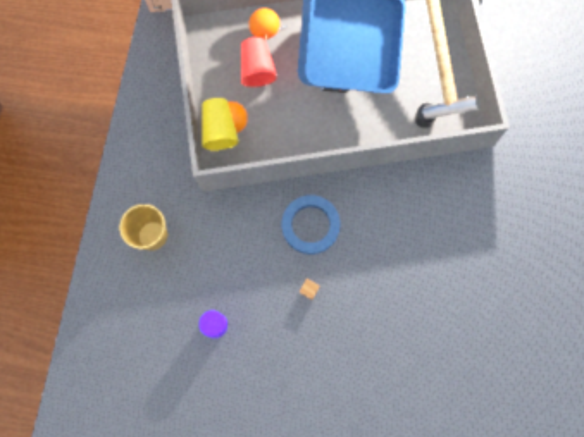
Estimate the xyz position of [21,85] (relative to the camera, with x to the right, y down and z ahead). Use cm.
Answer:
(-87.7, -43.5, 239.9)

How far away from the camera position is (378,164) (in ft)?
4.870

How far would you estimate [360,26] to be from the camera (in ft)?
4.582

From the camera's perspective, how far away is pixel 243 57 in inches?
58.16

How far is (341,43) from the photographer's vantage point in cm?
138.7

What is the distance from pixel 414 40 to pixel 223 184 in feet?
1.676

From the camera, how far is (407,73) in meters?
1.524

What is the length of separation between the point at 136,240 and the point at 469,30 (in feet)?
2.602

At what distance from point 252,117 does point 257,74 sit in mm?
93

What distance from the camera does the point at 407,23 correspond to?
5.079 ft

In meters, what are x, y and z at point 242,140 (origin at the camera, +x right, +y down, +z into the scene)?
(-0.101, -0.160, 1.501)

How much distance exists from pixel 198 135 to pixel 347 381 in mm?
567

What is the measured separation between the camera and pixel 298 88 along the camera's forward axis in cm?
152.2

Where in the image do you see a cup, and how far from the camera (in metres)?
[143, 227], 1.466 metres

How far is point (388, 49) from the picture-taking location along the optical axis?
1428mm
